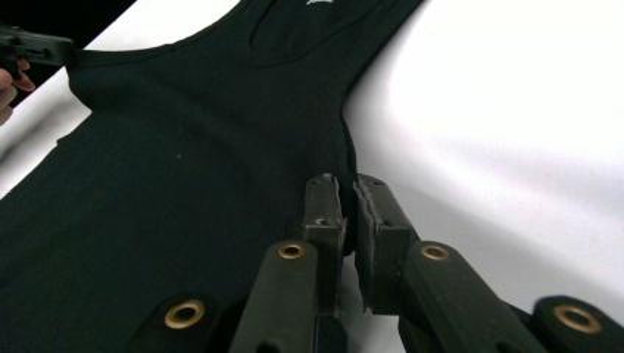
the spot at pixel x=468, y=190 distance from viewpoint (cm): 14.8
real distance the spot at pixel x=367, y=208 to the spot at pixel x=512, y=62 (cm): 15.0
Euclidean distance the spot at pixel x=365, y=75 to the spot at pixel x=468, y=190 (cm): 10.8
the spot at pixel x=156, y=33 farther than the spot at pixel x=365, y=75 by (cm): 18.9
d(the spot at pixel x=293, y=115, the spot at pixel x=156, y=33) (cm): 30.0
farther of the spot at pixel x=293, y=115 and the spot at pixel x=367, y=208: spot at pixel x=293, y=115
